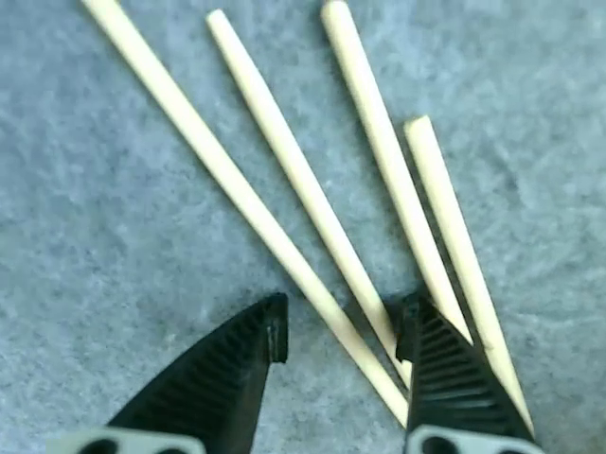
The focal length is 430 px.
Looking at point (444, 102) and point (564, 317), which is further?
point (564, 317)

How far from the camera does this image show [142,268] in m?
0.118

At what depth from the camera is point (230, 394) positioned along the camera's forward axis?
0.287ft

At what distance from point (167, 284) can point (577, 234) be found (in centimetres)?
10.9

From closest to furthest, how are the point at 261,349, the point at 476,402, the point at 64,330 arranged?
the point at 476,402, the point at 261,349, the point at 64,330

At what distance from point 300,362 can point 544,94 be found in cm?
9.7

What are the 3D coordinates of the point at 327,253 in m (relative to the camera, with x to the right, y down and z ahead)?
(0.004, 0.007, 0.114)

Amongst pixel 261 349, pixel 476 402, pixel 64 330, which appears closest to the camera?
pixel 476 402

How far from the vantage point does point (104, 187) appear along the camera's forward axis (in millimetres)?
107

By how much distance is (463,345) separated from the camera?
3.88 inches

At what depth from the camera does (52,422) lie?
150 millimetres

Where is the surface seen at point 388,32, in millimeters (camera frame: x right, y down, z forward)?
(16, -41, 91)

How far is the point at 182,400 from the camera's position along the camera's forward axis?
0.085m

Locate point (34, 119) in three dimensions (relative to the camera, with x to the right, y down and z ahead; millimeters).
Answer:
(-66, -25, 100)

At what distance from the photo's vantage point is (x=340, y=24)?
0.088 m

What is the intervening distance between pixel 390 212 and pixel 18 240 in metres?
0.099

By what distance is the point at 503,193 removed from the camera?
4.11 inches

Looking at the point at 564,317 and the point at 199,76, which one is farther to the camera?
the point at 564,317

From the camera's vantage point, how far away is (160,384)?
0.088 meters

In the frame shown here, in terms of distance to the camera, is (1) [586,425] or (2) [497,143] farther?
(1) [586,425]

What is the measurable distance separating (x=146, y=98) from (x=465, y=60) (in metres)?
0.072

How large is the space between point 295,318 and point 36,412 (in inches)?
4.02

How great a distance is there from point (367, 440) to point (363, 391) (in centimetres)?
2.3
